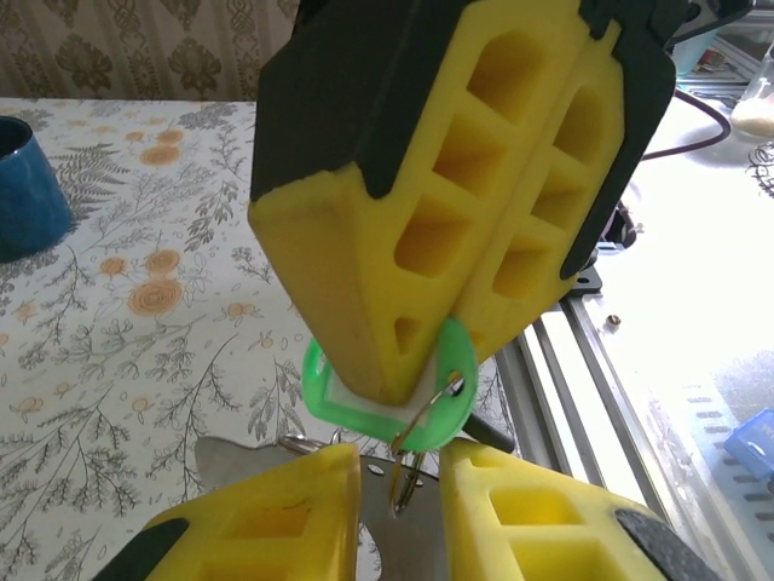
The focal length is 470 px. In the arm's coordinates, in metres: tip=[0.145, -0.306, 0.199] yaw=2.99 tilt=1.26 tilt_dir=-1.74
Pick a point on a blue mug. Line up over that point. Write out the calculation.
Blue mug: pixel (36, 218)
Going straight down, the gripper lands at: (400, 463)
Offset right in the picture ≈ -0.284 m
Offset up in the picture ≈ 0.270 m
Picture right, in the arm's axes = (cos(yaw), sin(yaw)) = (cos(2.99), sin(2.99)) = (-0.989, 0.151)
Picture up, in the arm's axes = (-sin(yaw), cos(yaw)) = (-0.151, -0.989)
Move = offset right * picture right + offset up * picture up = -0.284 * (-0.989, 0.151) + 0.270 * (-0.151, -0.989) = (0.240, -0.310) m
Target = tip + move = (0.145, -0.306) + (0.240, -0.310) = (0.385, -0.616) m
Distance to move = sqrt(0.240^2 + (-0.310)^2) = 0.392 m
Lined up before moving (within 0.02 m)? 0.392 >= 0.02, so no
